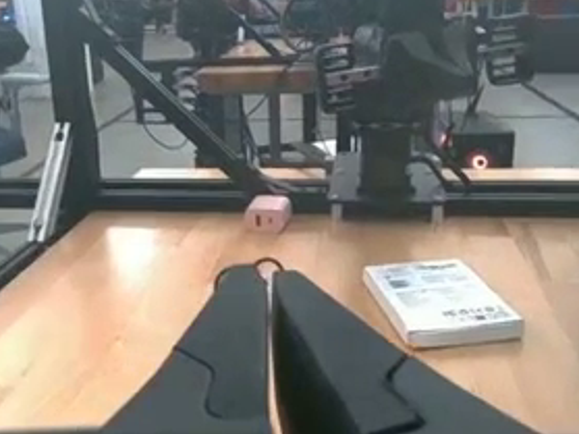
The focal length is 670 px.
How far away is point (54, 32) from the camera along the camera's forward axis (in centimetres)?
73.5

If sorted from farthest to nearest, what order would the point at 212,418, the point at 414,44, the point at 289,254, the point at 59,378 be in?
the point at 289,254
the point at 414,44
the point at 59,378
the point at 212,418

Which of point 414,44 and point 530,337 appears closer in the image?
point 530,337

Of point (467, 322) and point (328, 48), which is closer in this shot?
point (467, 322)

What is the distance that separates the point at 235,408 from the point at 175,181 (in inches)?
30.74

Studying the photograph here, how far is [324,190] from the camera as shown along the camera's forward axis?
782 mm

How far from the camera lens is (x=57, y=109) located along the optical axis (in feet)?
2.514

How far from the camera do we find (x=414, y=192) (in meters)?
0.751

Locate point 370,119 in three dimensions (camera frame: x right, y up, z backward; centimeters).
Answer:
(8.4, 10.4, -72.7)

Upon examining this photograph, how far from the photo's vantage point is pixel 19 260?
65.4 centimetres

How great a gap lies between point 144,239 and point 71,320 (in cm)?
17.9

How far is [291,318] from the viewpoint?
0.284 ft

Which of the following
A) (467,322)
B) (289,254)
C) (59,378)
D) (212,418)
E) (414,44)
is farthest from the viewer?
(289,254)

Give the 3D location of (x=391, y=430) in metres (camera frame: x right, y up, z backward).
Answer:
(0.009, -0.019, -0.062)

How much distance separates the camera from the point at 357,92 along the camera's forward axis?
57.9 centimetres

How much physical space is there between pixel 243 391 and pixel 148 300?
0.521 metres

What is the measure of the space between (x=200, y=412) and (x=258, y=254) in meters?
0.602

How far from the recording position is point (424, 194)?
74.7cm

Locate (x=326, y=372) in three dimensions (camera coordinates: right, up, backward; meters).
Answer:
(0.004, -0.017, -0.074)

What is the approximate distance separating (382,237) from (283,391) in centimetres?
61.2

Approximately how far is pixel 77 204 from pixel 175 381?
767 mm

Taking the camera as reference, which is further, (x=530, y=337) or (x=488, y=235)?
(x=488, y=235)

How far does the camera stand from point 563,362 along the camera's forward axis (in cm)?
47.5
